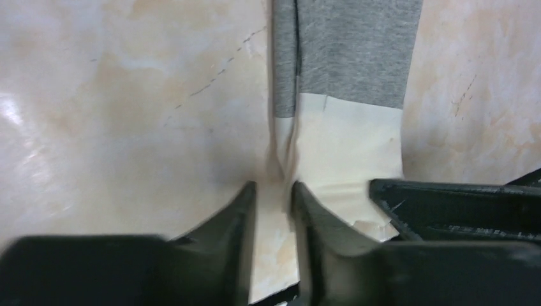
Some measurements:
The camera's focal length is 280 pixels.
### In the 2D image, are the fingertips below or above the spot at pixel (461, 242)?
above

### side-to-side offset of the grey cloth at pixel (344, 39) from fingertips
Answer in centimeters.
right: 3.6cm

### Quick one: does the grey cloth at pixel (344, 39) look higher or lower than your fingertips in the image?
higher

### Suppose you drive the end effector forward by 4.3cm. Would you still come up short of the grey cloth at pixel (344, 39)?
yes

